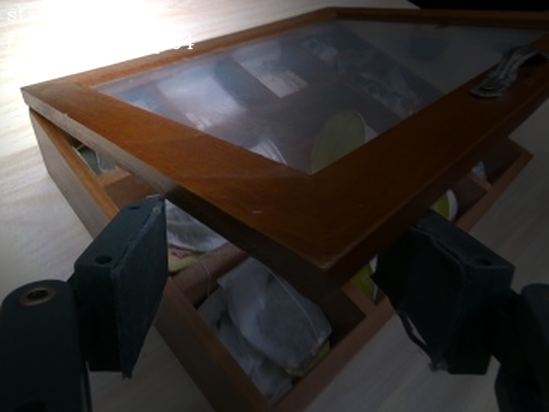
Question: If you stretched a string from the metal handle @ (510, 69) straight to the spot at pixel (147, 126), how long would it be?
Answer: Around 5.3 inches.

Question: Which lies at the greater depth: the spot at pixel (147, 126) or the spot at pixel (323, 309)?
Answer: Farther: the spot at pixel (323, 309)

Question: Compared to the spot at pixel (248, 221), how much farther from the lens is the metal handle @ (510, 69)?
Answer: Approximately 2.7 inches.

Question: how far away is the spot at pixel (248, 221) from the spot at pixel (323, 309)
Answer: 4.5 inches or so.

